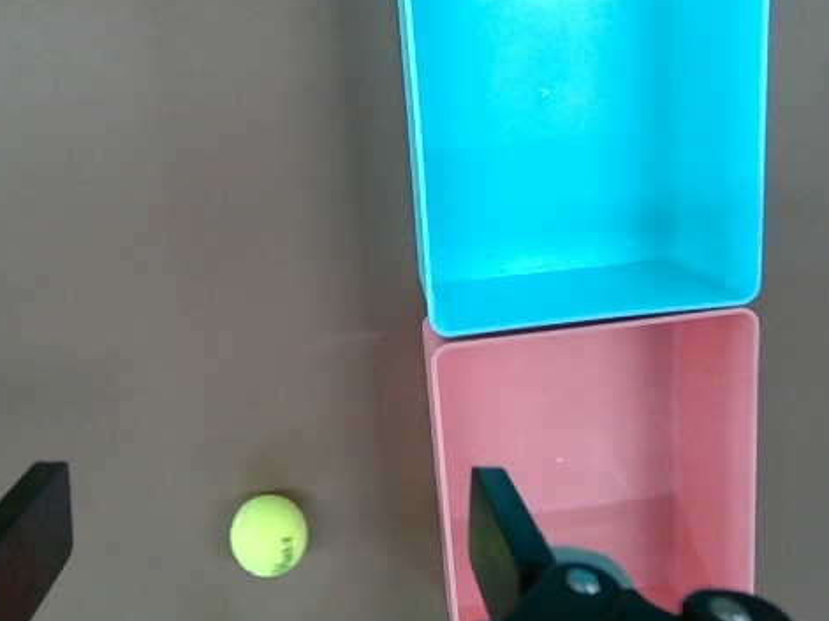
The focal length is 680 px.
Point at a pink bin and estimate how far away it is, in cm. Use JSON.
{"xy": [620, 424], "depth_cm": 60.6}
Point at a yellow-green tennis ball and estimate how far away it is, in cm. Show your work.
Pixel: (268, 530)
Edge pixels: (231, 535), (307, 535)
Apparent span = 307 - 231 = 76 px
Actual span ≈ 6.5 cm
Distance = focal length * actual span / apparent span = 680 * 6.5 / 76 = 58.2 cm
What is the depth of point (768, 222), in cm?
57.1
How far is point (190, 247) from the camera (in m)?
0.570
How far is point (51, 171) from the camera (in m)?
0.556
